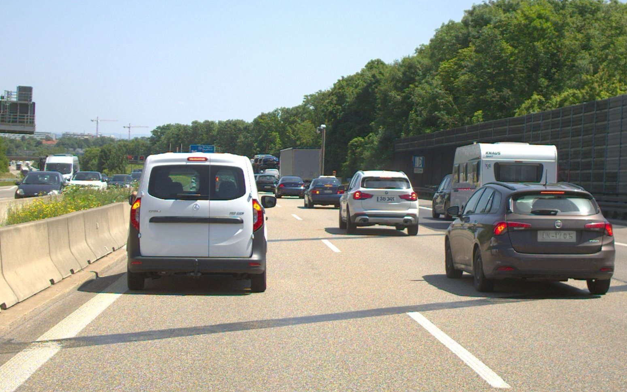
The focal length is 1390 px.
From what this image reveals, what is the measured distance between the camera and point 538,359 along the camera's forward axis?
1171 centimetres

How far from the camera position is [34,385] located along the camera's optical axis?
32.4ft

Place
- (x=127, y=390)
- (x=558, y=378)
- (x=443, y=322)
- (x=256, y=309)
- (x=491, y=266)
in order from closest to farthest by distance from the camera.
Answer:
(x=127, y=390)
(x=558, y=378)
(x=443, y=322)
(x=256, y=309)
(x=491, y=266)

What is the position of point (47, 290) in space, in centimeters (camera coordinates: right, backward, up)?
(-307, -1602, -109)

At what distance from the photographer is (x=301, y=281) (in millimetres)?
19949

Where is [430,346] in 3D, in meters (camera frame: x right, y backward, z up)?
(1.05, -12.50, -1.34)

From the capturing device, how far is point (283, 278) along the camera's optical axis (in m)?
20.3

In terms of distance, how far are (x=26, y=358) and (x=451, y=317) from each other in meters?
5.54

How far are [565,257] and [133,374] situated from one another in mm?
7995

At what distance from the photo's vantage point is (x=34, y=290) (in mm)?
15409

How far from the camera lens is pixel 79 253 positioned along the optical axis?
20.0 metres

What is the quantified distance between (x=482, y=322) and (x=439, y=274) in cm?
691

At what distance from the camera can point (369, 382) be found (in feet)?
33.6

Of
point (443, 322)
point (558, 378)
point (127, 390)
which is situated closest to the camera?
point (127, 390)

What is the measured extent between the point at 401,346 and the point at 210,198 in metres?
4.87

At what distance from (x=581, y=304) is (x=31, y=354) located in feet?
26.0

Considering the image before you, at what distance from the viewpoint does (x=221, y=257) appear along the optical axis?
54.8ft

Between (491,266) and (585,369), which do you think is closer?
(585,369)

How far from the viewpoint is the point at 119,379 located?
33.9 feet

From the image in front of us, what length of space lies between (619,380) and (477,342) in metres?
2.48

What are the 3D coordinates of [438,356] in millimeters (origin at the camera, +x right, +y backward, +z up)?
(1057, -11775, -1350)

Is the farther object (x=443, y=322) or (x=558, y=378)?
(x=443, y=322)

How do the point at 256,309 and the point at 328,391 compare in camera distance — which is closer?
the point at 328,391
